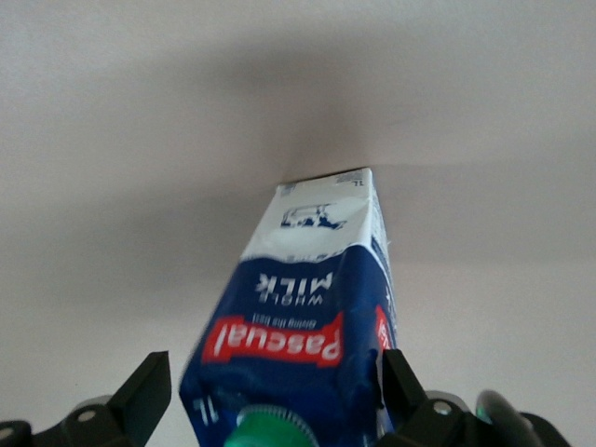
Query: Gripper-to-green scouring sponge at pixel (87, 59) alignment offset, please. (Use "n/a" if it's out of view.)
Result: n/a
